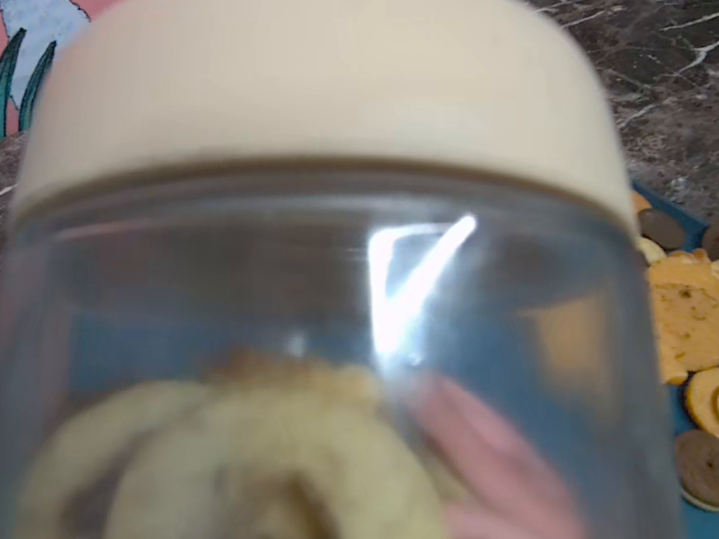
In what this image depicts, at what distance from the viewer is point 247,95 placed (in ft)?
0.143

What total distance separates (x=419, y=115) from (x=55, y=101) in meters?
0.040

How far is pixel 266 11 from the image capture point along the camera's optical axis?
0.045 metres

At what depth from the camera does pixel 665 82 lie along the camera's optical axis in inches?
19.49

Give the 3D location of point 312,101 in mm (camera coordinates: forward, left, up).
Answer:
(44, 4, 13)

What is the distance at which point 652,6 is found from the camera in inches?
23.31

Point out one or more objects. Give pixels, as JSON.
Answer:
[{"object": "cookies", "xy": [268, 528]}]

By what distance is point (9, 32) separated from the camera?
1.574 ft

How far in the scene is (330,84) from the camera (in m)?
0.044

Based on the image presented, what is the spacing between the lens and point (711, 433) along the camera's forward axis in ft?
0.893

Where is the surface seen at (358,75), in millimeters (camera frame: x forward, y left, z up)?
(44, 0, 15)

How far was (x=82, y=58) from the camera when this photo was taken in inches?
2.14
